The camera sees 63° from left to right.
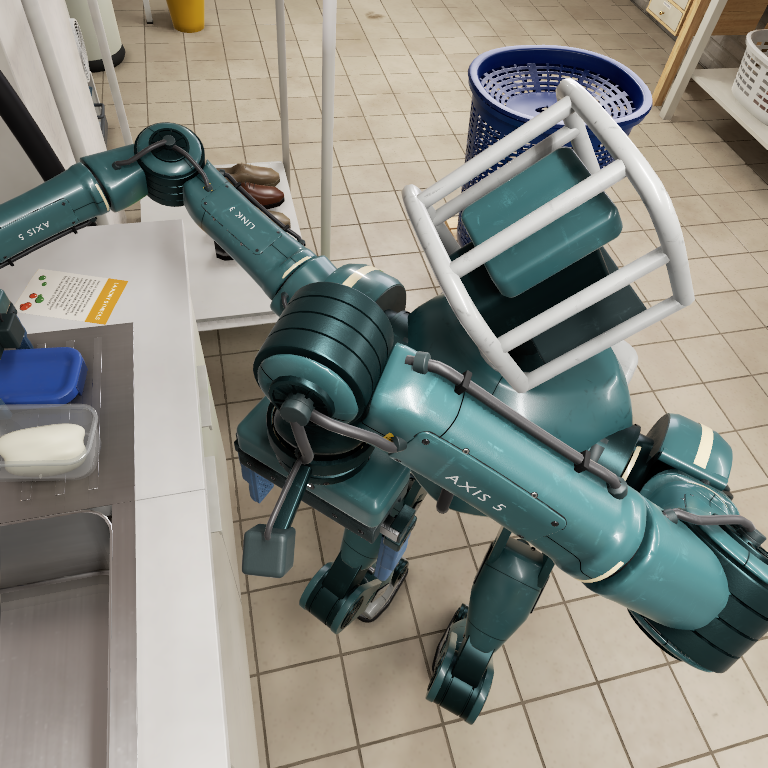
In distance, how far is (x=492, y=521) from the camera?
183.6cm

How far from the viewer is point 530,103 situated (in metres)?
1.897

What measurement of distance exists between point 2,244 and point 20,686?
55.6cm

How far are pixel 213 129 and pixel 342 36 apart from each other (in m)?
1.226

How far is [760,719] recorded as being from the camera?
5.145 feet

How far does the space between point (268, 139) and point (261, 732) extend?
2.477m

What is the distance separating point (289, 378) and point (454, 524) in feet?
5.224

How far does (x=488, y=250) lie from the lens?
1.624 ft

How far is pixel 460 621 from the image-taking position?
1401 mm

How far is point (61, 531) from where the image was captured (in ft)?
2.639

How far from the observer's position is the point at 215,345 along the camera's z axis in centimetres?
215.1

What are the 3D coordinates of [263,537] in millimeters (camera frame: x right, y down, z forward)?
(-64, 82, 334)

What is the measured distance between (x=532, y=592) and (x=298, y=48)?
3.404 meters

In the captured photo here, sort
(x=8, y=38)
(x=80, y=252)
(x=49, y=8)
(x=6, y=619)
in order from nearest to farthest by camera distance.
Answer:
(x=6, y=619) → (x=80, y=252) → (x=8, y=38) → (x=49, y=8)

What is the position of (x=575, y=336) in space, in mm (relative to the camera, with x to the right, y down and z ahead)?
(181, -45, 591)

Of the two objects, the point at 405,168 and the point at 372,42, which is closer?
the point at 405,168

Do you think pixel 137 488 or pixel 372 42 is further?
pixel 372 42

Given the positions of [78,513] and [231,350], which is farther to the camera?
[231,350]

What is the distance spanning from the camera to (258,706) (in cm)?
148.8

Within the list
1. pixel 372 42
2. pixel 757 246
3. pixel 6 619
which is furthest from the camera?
pixel 372 42

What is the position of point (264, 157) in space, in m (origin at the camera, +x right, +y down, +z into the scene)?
(-0.546, -1.034, 2.851)

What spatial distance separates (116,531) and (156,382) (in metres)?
0.235

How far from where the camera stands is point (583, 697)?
1.563 meters
